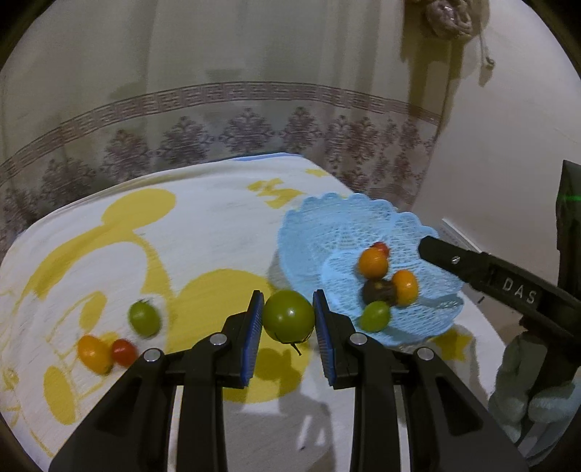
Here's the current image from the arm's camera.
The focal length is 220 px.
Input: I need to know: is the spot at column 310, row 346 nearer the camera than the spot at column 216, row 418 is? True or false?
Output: false
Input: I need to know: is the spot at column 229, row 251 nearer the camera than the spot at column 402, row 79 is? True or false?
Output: true
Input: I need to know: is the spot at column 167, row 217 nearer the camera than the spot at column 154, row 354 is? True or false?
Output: false
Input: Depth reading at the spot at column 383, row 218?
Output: approx. 11.7 inches
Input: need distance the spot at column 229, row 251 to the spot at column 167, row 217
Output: approx. 5.2 inches
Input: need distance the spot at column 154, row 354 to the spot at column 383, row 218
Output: approx. 12.0 inches
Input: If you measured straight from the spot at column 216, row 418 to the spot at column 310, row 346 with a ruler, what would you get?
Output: approx. 6.4 inches
